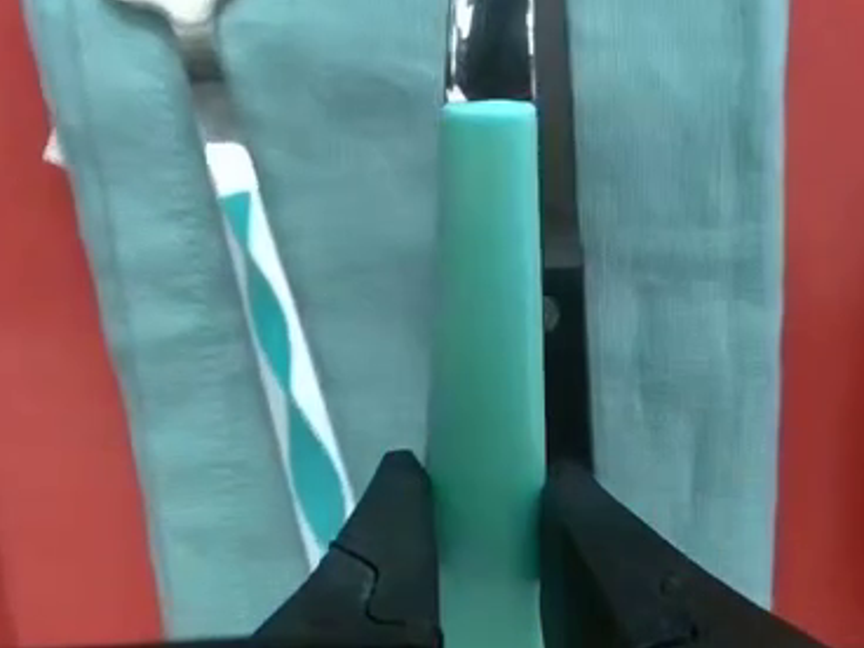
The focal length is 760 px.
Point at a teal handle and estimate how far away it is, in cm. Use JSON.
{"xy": [487, 428], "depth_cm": 9.7}
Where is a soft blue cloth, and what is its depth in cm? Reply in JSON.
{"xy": [334, 19], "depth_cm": 12.9}
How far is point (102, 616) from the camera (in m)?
0.164
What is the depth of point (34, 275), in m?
0.145
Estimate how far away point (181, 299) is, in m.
0.141
